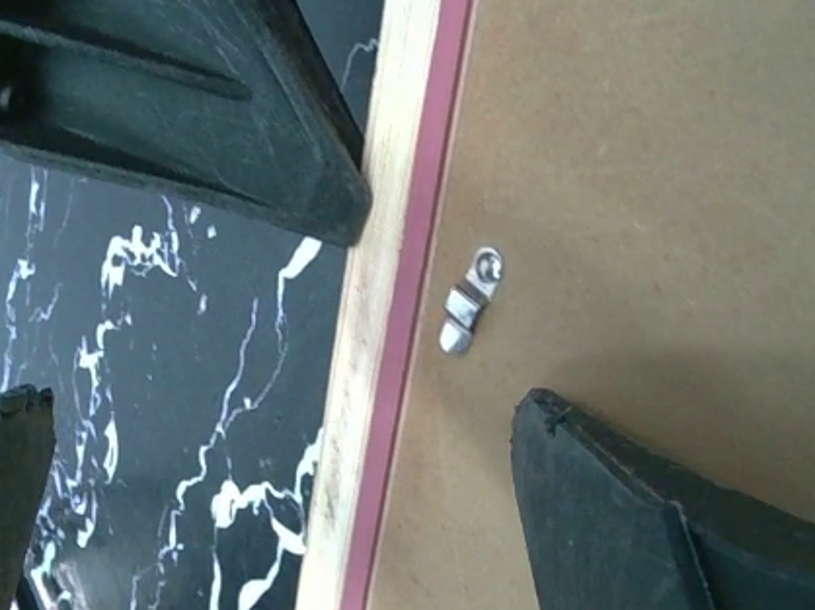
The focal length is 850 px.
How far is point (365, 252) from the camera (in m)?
0.176
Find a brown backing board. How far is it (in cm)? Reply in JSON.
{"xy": [796, 160], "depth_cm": 11.5}
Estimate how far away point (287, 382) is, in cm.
23.5
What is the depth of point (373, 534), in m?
0.190
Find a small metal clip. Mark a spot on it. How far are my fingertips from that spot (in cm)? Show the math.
Where the fingertips would meet: at (274, 405), depth ≈ 14.9 cm
Small metal clip: at (470, 297), depth ≈ 16.3 cm
Forward = object depth - fingertip depth = 16.3 - 14.9 = 1.4 cm
Right of the fingertips ≈ 3.7 cm
Down from the fingertips ≈ -1.9 cm
Total distance = √(forward² + right² + down²) = √(1.4² + 3.7² + (-1.9)²) = 4.4 cm
